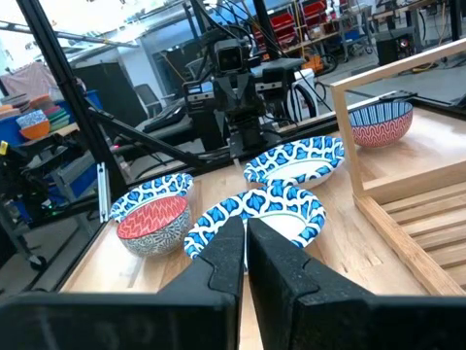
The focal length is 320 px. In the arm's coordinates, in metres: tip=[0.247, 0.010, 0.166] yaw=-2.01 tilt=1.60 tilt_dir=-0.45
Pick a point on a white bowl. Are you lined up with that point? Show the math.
White bowl: at (275, 216)
Spot straight below the gripper: below the image
Gap right in the image ≈ 0.018 m
Gap up in the image ≈ 0.319 m
Image right, in the arm's axes = (cos(yaw), sin(yaw)) = (cos(-2.01), sin(-2.01)) = (-0.425, -0.905)
Image up, in the arm's axes = (-sin(yaw), cos(yaw)) = (0.905, -0.425)
Move = gap right × image right + gap up × image up = 0.018 × (-0.425, -0.905) + 0.319 × (0.905, -0.425) = (0.281, -0.152) m
Goal = tip + move = (0.247, 0.010) + (0.281, -0.152) = (0.528, -0.142) m
Length of the move = √(0.281² + (-0.152)²) = 0.319 m
Lined up (within 0.02 m)? 0.319 ≥ 0.02, so no
